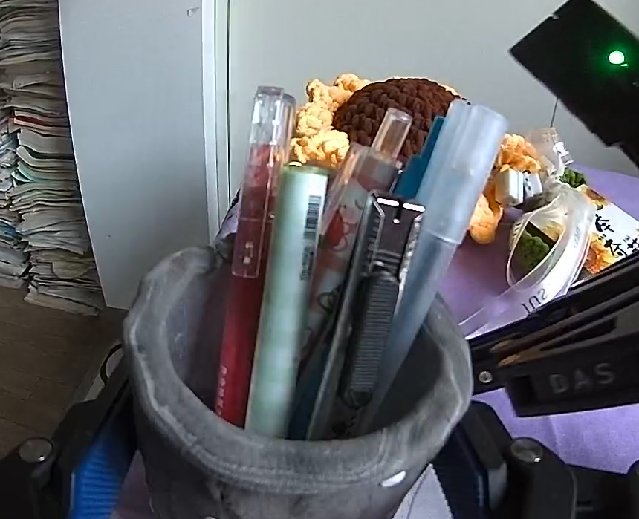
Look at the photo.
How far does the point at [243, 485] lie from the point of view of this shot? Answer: By my estimate, the point at [243, 485] is 64 mm from the camera.
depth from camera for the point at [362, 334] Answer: From where the picture was taken, the point at [362, 334] is about 85 mm away.
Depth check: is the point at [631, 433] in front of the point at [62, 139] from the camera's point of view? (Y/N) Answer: Y
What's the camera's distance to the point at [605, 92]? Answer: The z-distance from the camera to the point at [605, 92] is 88 mm.
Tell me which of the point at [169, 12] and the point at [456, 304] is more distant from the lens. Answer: Checking the point at [169, 12] against the point at [456, 304], the farther from the camera turns out to be the point at [169, 12].
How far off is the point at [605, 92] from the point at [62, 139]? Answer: The vector from the point at [62, 139] to the point at [605, 92] has a length of 858 mm.
